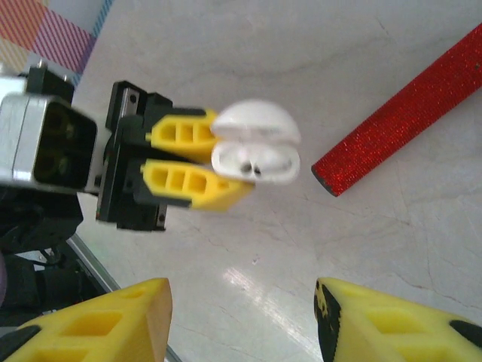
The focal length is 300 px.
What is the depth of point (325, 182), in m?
0.271
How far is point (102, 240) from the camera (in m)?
0.480
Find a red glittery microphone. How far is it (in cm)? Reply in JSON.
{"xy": [453, 78], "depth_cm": 22.9}
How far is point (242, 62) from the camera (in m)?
0.386
